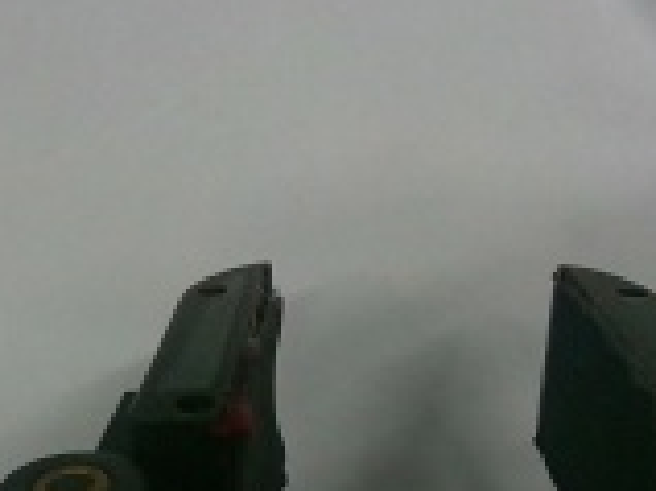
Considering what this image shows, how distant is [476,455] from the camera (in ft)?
0.407

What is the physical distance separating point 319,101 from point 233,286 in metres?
0.066

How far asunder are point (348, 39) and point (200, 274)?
2.00 inches

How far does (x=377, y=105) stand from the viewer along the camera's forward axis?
154 mm

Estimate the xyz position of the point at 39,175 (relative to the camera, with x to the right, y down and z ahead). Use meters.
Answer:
(-0.049, -0.012, 0.153)

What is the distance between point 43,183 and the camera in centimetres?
15.3

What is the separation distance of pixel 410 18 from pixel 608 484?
4.03 inches

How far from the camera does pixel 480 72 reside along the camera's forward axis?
0.155 m

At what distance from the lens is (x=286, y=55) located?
0.160 metres

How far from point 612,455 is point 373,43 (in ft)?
0.321

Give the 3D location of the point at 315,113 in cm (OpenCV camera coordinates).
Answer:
(-0.2, -2.2, 15.4)

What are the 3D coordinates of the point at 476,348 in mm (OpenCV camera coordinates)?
(22, 15, 132)

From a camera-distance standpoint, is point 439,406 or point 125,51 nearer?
point 439,406

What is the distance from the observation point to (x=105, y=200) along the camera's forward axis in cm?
15.0

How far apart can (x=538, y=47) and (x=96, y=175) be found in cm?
7.8

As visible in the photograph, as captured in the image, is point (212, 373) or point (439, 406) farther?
point (439, 406)

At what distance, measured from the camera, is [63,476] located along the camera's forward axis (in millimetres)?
70

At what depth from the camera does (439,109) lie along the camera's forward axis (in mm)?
152

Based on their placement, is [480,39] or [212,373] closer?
[212,373]

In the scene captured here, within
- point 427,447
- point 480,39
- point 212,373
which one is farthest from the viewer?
point 480,39

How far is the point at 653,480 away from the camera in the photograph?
0.072 metres

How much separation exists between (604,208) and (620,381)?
6.6 cm

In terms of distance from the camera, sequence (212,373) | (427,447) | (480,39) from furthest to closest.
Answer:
(480,39) > (427,447) > (212,373)
